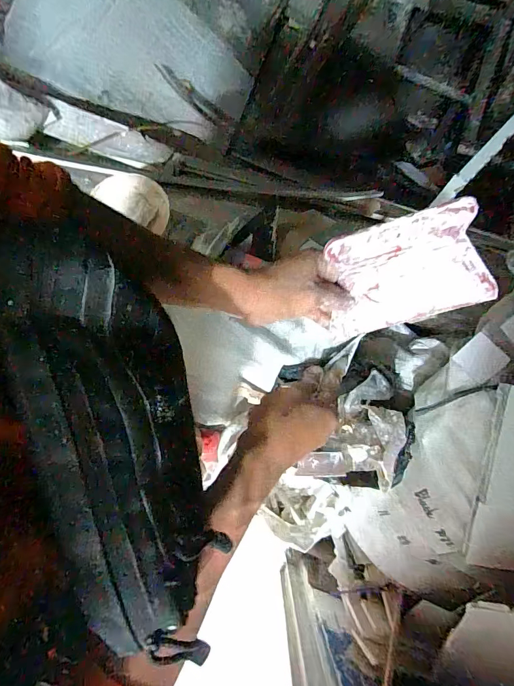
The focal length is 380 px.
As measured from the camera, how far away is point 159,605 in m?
0.192

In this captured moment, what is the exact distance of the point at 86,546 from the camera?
184 mm

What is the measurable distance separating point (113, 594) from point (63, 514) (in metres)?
0.046

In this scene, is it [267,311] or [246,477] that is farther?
[267,311]

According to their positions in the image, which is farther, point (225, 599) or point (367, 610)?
point (225, 599)

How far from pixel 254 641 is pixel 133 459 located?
1.402 meters

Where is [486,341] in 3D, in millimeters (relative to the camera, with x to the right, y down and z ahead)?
(383, -3, 638)

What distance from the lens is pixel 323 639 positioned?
741 millimetres

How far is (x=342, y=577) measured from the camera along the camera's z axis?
0.821 meters

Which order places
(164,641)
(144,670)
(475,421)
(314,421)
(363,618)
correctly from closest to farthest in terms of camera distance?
(164,641), (144,670), (314,421), (475,421), (363,618)

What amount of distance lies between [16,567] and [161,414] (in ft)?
0.317

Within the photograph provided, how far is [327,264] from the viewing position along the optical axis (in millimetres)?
377

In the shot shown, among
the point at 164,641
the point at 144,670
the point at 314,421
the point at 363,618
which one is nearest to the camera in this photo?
the point at 164,641

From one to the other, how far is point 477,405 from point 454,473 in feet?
0.381

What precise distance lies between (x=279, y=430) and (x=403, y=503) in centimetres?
47.0

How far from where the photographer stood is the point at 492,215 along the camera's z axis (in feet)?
2.524

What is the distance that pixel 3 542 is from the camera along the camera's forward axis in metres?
0.174

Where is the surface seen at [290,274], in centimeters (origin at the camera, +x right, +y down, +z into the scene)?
(3.1, -6.3, 35.4)

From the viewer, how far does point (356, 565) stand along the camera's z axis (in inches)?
32.28

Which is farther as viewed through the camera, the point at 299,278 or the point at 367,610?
the point at 367,610

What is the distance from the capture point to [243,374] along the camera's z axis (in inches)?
33.18

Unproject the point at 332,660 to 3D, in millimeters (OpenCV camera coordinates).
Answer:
(134, 562, 676)

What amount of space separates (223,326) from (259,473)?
19.91 inches
